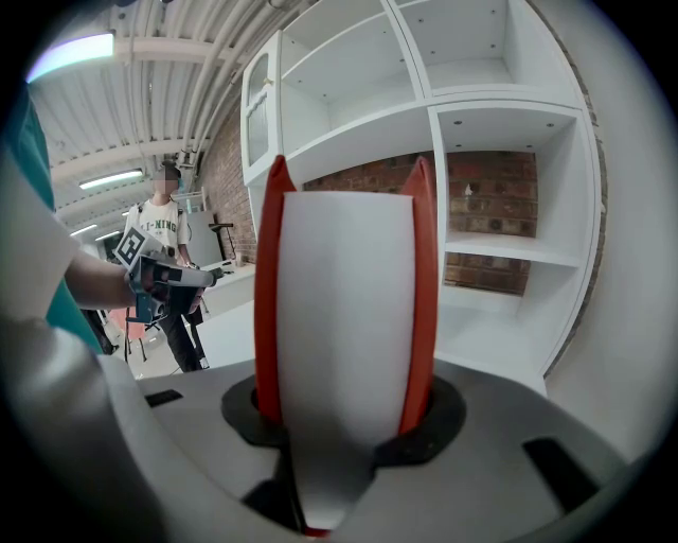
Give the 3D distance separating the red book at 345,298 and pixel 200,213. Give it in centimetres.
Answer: roughly 288.6 cm
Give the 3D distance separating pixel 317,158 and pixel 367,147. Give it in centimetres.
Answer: roughly 15.7 cm
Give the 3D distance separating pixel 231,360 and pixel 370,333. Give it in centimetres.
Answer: roughly 48.4 cm
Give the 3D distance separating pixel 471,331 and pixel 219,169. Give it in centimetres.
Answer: roughly 274.4 cm
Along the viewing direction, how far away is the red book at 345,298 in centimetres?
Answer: roughly 6.9 cm
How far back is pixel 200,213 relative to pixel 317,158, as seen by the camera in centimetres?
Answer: roughly 141.8 cm
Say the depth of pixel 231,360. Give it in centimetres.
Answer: roughly 36.0 cm
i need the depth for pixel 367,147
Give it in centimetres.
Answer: roughly 38.8 cm
